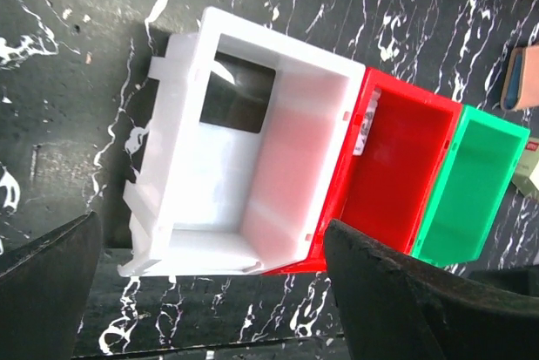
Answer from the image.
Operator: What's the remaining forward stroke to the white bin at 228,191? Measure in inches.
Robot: 4.4 inches
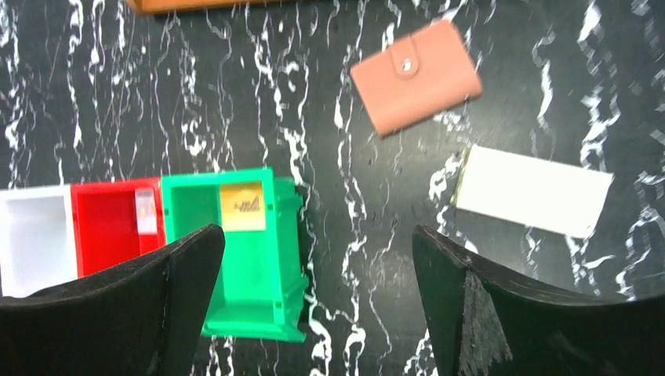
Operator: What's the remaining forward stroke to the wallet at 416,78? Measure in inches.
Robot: 8.1 inches
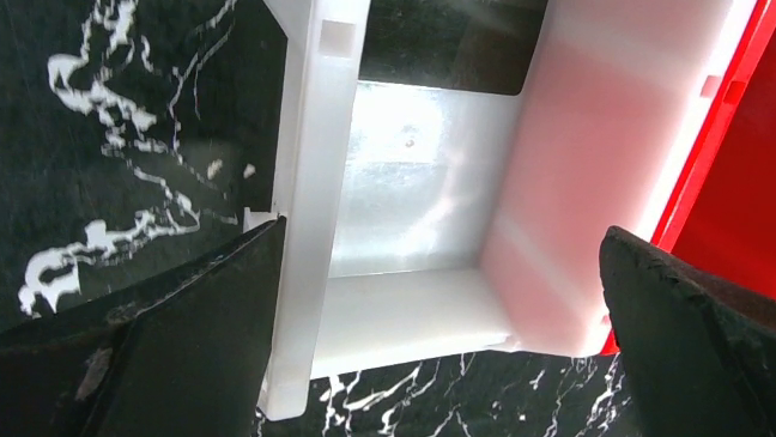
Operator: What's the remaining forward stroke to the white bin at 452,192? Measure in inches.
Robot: 2.2 inches
